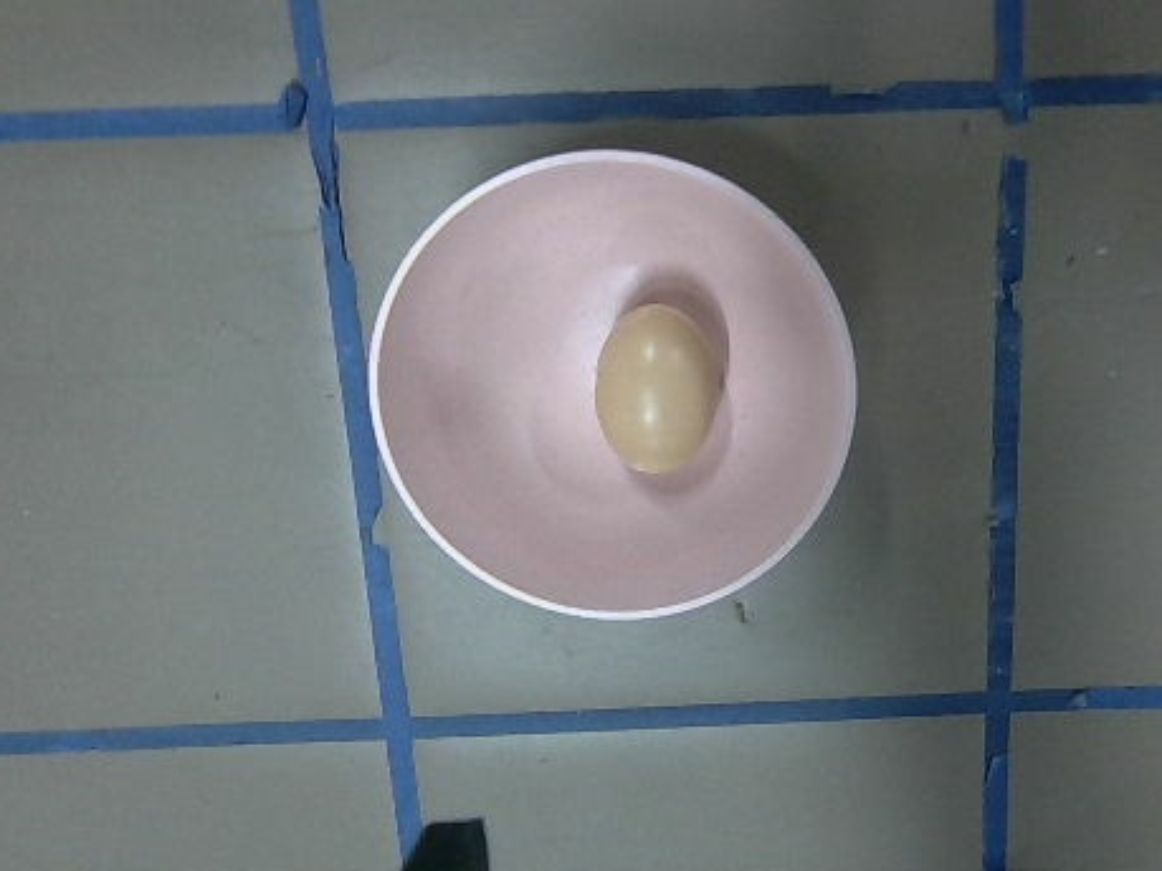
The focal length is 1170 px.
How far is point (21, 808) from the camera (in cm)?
47.2
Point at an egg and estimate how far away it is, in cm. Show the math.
Location: (656, 391)
Edge pixels: (658, 305), (658, 472)
Size in pixels = 472 - 305 = 167 px
Physical size: about 5.7 cm
Depth = focal length * physical size / size in pixels = 1170 * 5.7 / 167 = 39.9 cm
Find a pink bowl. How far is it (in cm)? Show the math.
Location: (499, 310)
Edge pixels: (370, 383), (854, 383)
Size in pixels = 854 - 370 = 484 px
Physical size: about 15.4 cm
Depth = focal length * physical size / size in pixels = 1170 * 15.4 / 484 = 37.2 cm
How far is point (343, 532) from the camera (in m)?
0.444
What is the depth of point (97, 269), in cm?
41.2
